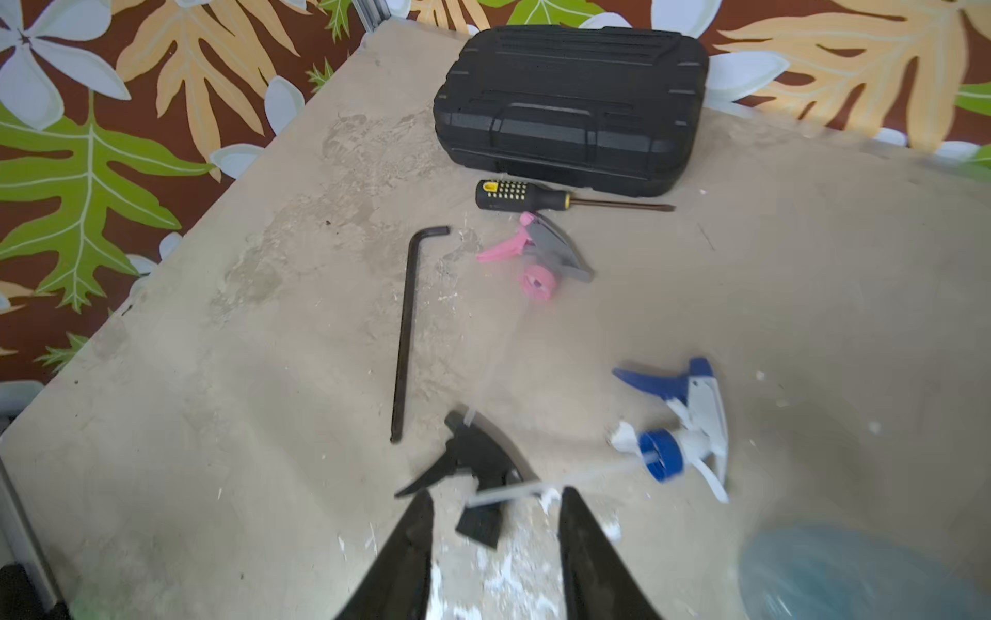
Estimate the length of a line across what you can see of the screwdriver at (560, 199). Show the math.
Real span ≈ 19.1 cm
Edge pixels: (475, 194), (673, 206)
Apparent span = √((673 − 475)² + (206 − 194)²) = 198 px
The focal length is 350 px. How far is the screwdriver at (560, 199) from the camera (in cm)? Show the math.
Distance from the camera = focal length × real span / apparent span = 350 × 19.1 / 198 = 33.8 cm
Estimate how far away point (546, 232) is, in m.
0.332
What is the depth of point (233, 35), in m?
0.452
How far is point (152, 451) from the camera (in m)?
0.345
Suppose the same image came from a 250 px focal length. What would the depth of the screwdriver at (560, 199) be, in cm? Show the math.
Distance from the camera = focal length × real span / apparent span = 250 × 19.1 / 198 = 24.1 cm
